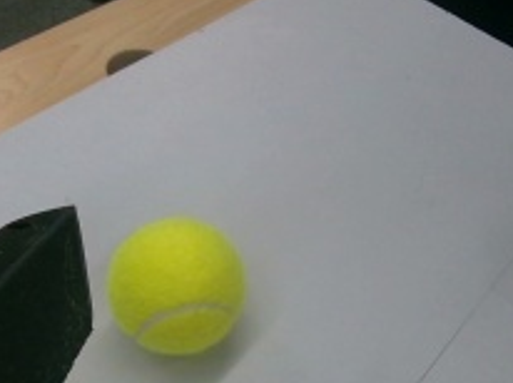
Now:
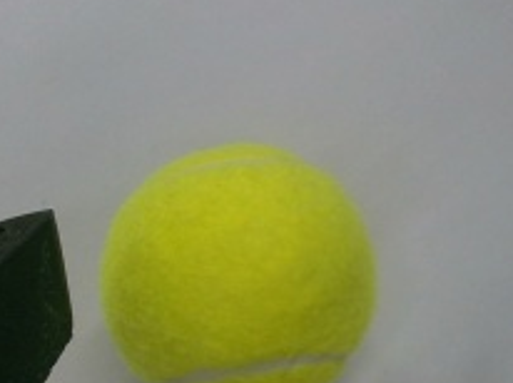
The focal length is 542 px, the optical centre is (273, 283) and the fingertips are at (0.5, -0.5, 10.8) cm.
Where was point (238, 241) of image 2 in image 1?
[169, 252]
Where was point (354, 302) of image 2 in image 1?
[229, 279]
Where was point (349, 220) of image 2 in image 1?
[223, 244]
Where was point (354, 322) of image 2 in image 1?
[229, 289]
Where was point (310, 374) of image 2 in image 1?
[209, 316]
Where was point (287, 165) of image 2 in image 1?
[192, 222]
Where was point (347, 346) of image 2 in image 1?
[228, 303]
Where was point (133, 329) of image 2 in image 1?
[124, 299]
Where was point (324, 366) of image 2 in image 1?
[217, 312]
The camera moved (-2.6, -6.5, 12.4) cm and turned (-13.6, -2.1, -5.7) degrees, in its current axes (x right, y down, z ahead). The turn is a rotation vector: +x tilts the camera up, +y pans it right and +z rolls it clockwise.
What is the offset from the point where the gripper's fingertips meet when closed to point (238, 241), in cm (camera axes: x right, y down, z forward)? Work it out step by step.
In image 1: (169, 252)
Lens distortion: small
With the camera's turn undone = (169, 252) rotated by (13.6, 2.1, 5.7) degrees = (196, 110)
Parallax in y = 110 - 241 = -131 px
Pixels from centre = 110 - 283 = -173 px
Depth = (focal length * move down - pixels from centre * move ahead) / parallax = (542 * (-6.5) - (-173) * 12.4) / (-131) = (-3523 - (-2145.2)) / (-131) = -1377.8 / (-131) = 10.5 cm
Right of the camera = (x - centre x) * depth / focal length = (238 - 273) * 10.5 / 542 = -0.7 cm
Down from the camera = (y - centre y) * depth / focal length = (241 - 283) * 10.5 / 542 = -0.8 cm
From the fingertips = (right, down, depth) - fingertips = (-0.7, -0.8, 10.5) - (0.5, -0.5, 10.8) = (-1.2, -0.3, -0.3) cm
If I closed now, would that point be between the fingertips? yes
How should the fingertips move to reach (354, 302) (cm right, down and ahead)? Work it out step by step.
In image 1: (229, 279)
Lens distortion: small
With the camera's turn undone = (229, 279) rotated by (13.6, 2.1, 5.7) degrees = (255, 144)
Parallax in y = 144 - 302 = -158 px
Pixels from centre = 144 - 283 = -139 px
Depth = (focal length * move down - pixels from centre * move ahead) / parallax = (542 * (-6.5) - (-139) * 12.4) / (-158) = (-3523 - (-1723.6)) / (-158) = -1799.4 / (-158) = 11.4 cm
Right of the camera = (x - centre x) * depth / focal length = (354 - 273) * 11.4 / 542 = 1.7 cm
Down from the camera = (y - centre y) * depth / focal length = (302 - 283) * 11.4 / 542 = 0.4 cm
From the fingertips = (right, down, depth) - fingertips = (1.7, 0.4, 11.4) - (0.5, -0.5, 10.8) = (1.2, 0.9, 0.6) cm
If I closed now, would that point be between the fingertips? maybe
